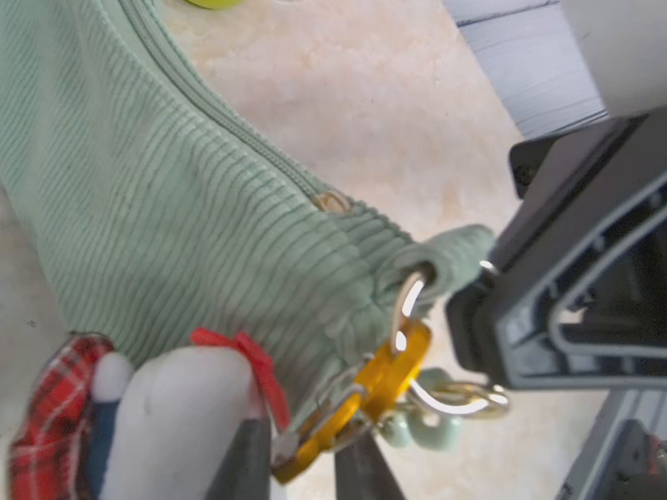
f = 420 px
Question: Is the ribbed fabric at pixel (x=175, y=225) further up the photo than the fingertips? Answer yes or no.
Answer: Yes.

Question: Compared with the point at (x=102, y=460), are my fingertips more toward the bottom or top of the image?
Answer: The fingertips are nearer the top of the image than the point at (x=102, y=460).

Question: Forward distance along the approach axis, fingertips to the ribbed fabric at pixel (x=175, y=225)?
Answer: 2.0 inches more.

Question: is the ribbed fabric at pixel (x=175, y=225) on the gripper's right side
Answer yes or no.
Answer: No

